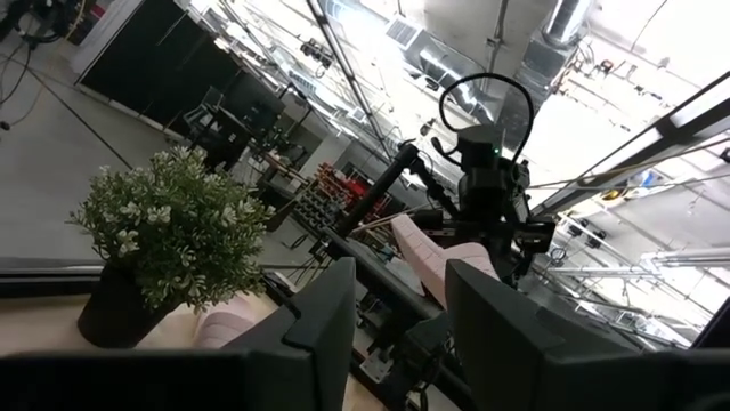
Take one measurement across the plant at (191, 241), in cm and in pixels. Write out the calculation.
True size ≈ 19.1 cm
Edges: (103, 168), (249, 290)
Size in pixels = √((249 − 103)² + (290 − 168)²) = 190 px
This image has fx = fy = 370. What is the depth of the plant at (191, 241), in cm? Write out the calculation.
Distance = focal length × true size / size in pixels = 370 × 19.1 / 190 = 37.2 cm
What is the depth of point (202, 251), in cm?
36.2
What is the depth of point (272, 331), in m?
0.063
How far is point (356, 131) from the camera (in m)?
4.831
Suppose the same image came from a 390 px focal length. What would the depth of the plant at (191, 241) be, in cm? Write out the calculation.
Distance = focal length × true size / size in pixels = 390 × 19.1 / 190 = 39.2 cm
